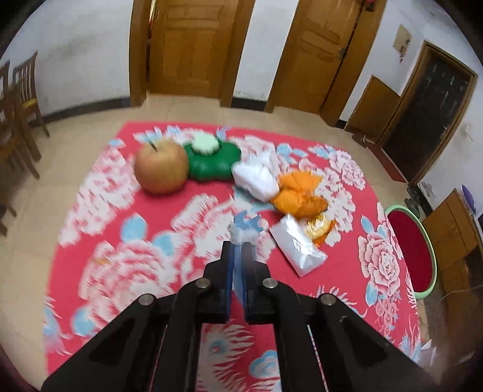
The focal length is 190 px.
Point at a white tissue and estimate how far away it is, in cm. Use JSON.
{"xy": [254, 176], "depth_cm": 22.6}
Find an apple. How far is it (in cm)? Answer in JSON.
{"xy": [161, 165], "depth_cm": 18.9}
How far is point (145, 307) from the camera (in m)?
0.06
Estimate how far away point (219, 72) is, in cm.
150.4
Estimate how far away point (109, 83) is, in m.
1.13
